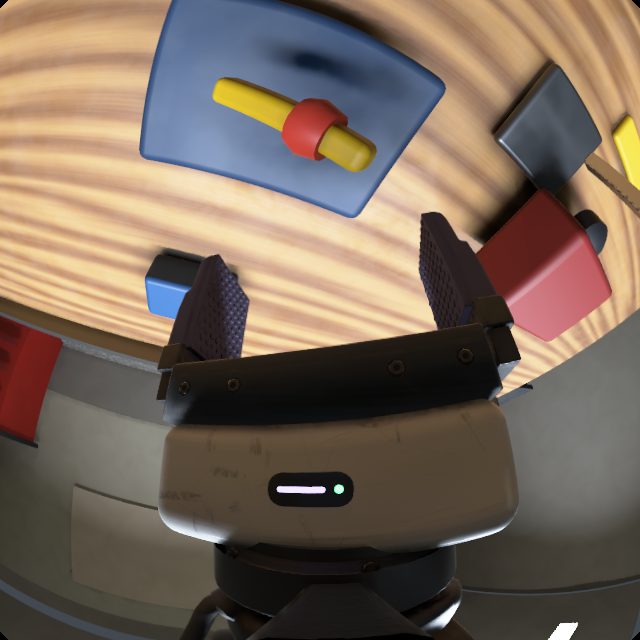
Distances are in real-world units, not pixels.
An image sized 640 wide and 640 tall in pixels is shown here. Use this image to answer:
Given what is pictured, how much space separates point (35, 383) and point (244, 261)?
3.317 metres

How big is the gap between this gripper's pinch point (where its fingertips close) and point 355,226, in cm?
18.2

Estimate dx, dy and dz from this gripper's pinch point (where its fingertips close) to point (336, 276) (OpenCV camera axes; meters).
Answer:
(0.020, -0.029, 0.227)

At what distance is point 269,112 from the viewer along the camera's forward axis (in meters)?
0.073

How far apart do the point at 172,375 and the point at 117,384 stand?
344.8cm

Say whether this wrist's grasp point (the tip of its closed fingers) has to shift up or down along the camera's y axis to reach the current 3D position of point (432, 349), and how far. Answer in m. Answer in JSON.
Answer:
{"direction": "down", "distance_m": 0.036}

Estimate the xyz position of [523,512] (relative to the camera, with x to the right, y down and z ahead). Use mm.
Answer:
(2526, 2389, 2038)

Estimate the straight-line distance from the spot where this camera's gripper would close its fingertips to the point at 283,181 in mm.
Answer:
83

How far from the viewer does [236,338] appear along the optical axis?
0.421ft

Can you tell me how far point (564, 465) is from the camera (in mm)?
1831

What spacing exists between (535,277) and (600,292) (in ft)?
0.452

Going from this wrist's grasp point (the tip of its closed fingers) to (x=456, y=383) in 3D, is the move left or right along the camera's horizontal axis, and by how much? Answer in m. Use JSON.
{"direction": "right", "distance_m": 0.030}

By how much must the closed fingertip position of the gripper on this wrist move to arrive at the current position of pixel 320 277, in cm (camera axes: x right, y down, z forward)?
(-0.1, -2.8, 22.8)

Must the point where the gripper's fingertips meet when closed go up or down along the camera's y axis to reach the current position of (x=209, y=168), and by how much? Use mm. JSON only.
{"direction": "up", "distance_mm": 76}

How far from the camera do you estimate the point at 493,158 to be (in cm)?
20.4

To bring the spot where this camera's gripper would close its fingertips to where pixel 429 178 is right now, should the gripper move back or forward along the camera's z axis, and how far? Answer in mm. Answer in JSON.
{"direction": "forward", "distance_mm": 106}

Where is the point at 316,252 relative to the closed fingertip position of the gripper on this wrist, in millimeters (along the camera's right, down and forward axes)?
(-6, -53, 192)

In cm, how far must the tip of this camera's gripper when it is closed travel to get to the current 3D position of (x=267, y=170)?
8.8

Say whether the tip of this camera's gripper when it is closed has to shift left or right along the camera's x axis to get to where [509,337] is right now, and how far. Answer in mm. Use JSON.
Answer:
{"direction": "right", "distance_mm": 54}

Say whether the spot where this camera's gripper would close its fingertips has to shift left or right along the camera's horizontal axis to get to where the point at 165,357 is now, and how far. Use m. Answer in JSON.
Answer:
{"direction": "left", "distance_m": 0.059}
